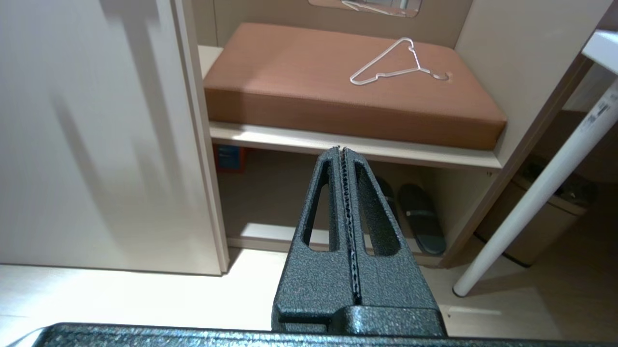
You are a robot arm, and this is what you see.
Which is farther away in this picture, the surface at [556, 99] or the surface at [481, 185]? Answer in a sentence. Between the surface at [481, 185] and the surface at [556, 99], the one that lies farther from the camera is the surface at [481, 185].
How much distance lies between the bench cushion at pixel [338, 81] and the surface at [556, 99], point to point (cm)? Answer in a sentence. Between the bench cushion at pixel [338, 81] and the surface at [556, 99], the distance is 42.5 centimetres.
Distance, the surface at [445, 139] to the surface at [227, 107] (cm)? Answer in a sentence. The distance from the surface at [445, 139] to the surface at [227, 107] is 49.6 centimetres.
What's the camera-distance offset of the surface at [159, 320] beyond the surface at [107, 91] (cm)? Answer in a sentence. Compared with the surface at [107, 91], the surface at [159, 320] is farther from the lens by 27.3 centimetres.
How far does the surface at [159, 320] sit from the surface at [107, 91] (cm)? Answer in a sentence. The Euclidean distance from the surface at [107, 91] to the surface at [159, 320] measures 57.5 centimetres.
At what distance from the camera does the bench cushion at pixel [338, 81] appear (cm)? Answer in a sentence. The estimated depth of the bench cushion at pixel [338, 81] from the camera is 71.8 centimetres.
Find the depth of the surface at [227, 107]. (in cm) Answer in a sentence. The range from the camera to the surface at [227, 107] is 68.8 centimetres.
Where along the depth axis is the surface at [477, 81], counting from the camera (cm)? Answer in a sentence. Judging by eye, the surface at [477, 81] is 79.1 centimetres from the camera.
